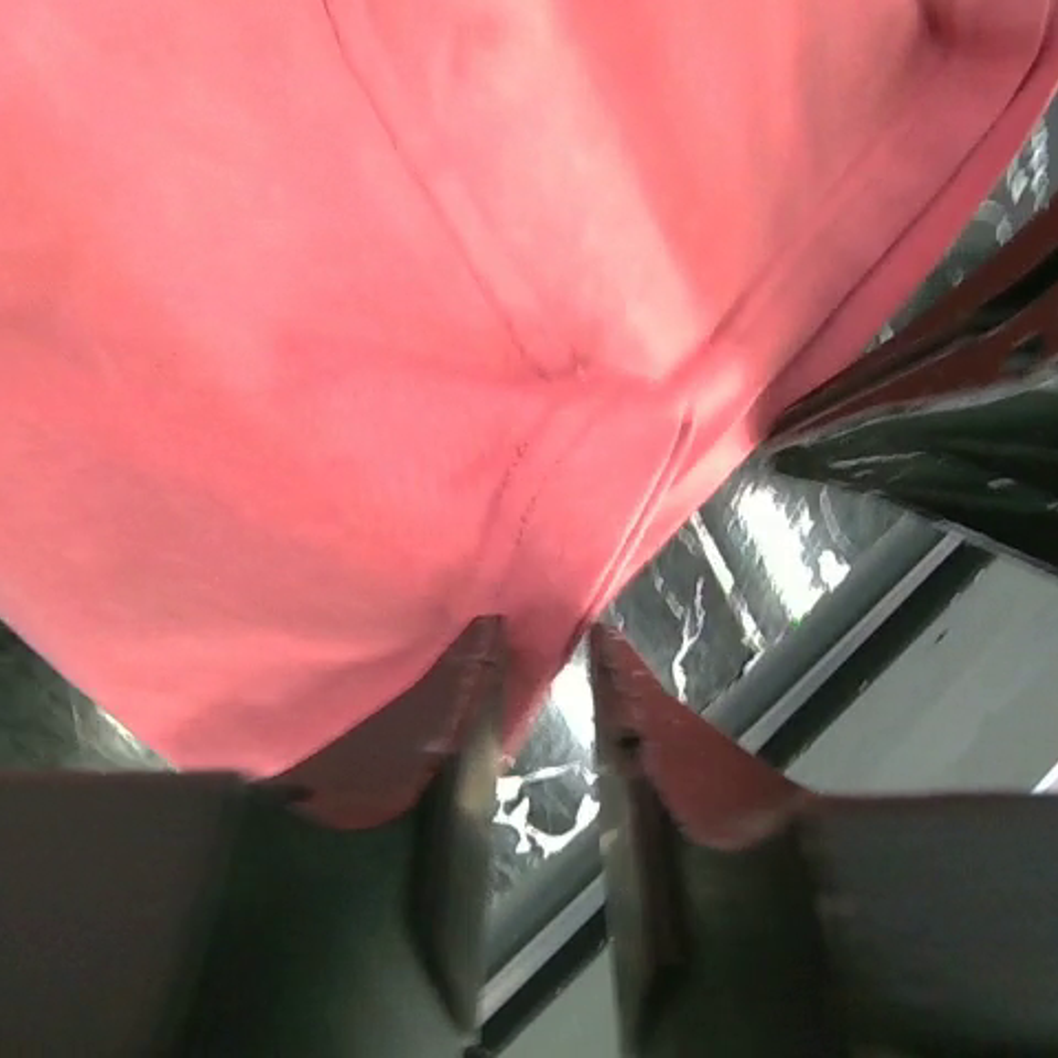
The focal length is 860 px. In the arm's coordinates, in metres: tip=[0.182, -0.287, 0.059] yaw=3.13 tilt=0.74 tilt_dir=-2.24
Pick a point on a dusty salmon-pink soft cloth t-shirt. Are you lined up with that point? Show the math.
Dusty salmon-pink soft cloth t-shirt: pixel (298, 336)
Where the gripper would land if lowered vertically: (468, 587)
Error right in the image ≈ -0.028 m
Error up in the image ≈ 0.050 m
Image right, in the arm's axes = (cos(yaw), sin(yaw)) = (cos(3.13), sin(3.13)) = (-1.000, 0.012)
Image up, in the arm's axes = (-sin(yaw), cos(yaw)) = (-0.012, -1.000)
Move = error right × image right + error up × image up = -0.028 × (-1.000, 0.012) + 0.050 × (-0.012, -1.000) = (0.027, -0.050) m
New position = tip + move = (0.182, -0.287) + (0.027, -0.050) = (0.209, -0.337) m
Distance to move = √(0.027² + (-0.050)²) = 0.057 m
Lined up (within 0.02 m)? 0.057 ≥ 0.02, so no
